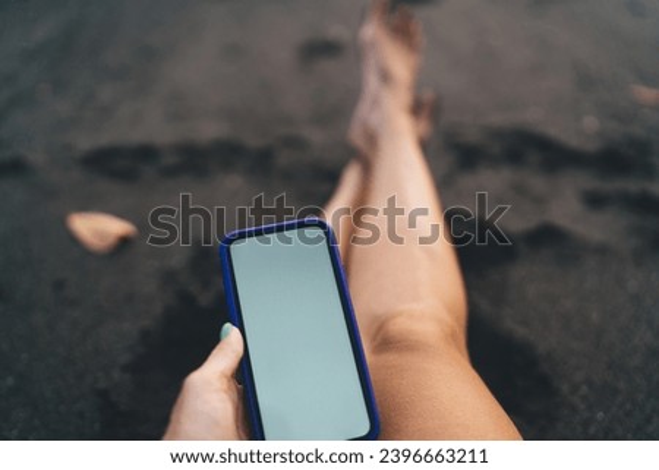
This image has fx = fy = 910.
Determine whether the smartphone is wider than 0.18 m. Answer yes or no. No.
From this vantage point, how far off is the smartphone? The smartphone sits about 0.606 m away.
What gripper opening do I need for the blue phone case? About 0.075 m, judging by the image.
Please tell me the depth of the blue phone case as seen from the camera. It's 0.608 m away.
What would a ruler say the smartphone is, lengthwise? I'd put the smartphone at 0.145 m.
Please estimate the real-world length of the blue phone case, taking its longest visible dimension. About 0.154 m.
